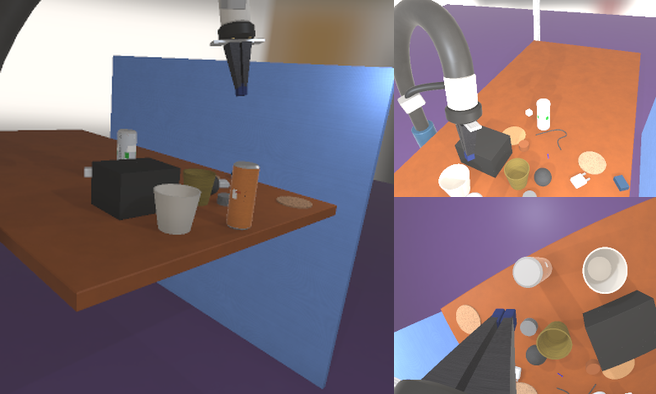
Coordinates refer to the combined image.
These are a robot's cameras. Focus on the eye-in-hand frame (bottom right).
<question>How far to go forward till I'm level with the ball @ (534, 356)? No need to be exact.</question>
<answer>Approximately 17 cm.</answer>
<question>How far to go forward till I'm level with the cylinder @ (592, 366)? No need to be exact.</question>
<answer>Approximately 17 cm.</answer>
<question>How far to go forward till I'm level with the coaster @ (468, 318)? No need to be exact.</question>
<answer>Approximately 26 cm.</answer>
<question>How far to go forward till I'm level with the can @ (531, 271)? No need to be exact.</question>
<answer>Approximately 13 cm.</answer>
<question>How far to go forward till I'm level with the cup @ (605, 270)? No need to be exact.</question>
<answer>Approximately 24 cm.</answer>
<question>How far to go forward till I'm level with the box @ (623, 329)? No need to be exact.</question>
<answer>Approximately 12 cm.</answer>
